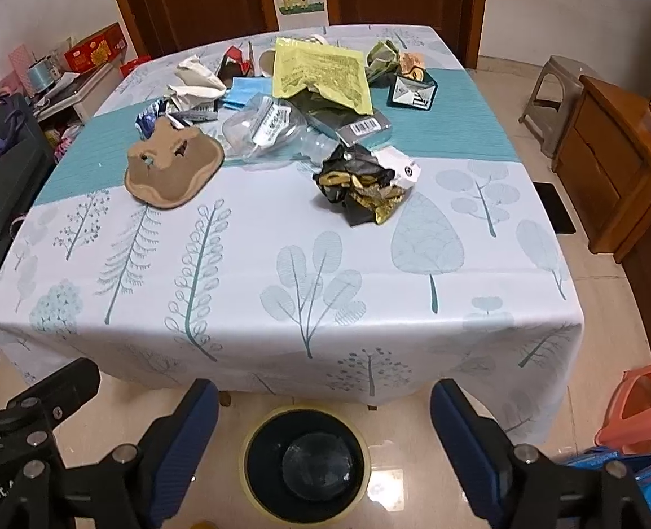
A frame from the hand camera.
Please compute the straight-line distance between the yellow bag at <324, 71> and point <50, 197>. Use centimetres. Roughly 41.6cm.
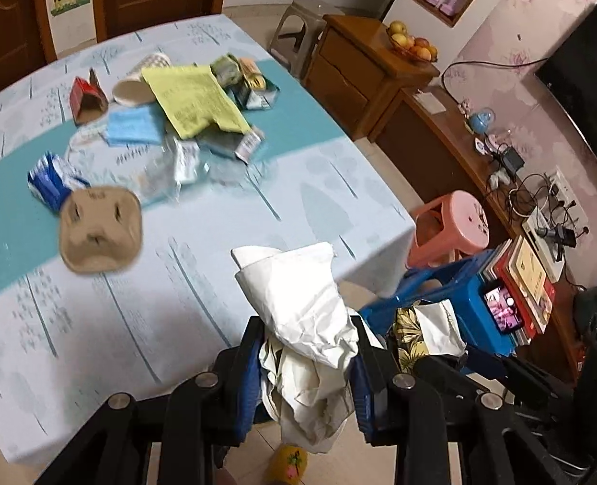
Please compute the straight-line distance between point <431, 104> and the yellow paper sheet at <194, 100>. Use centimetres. Roughly 126.3cm.
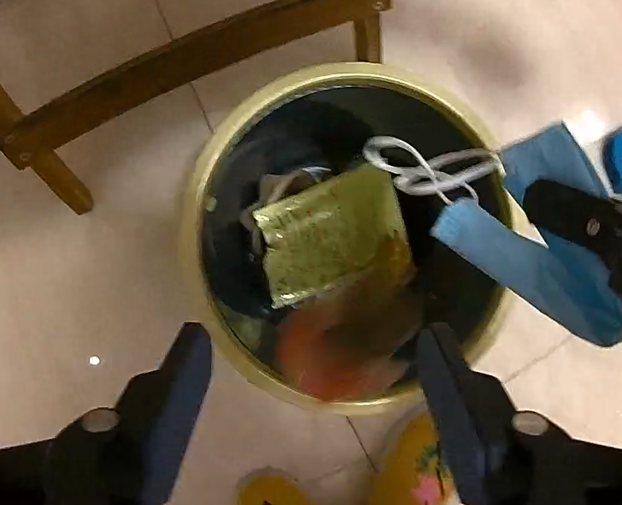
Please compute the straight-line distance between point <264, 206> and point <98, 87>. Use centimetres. Roughly 20.0cm.
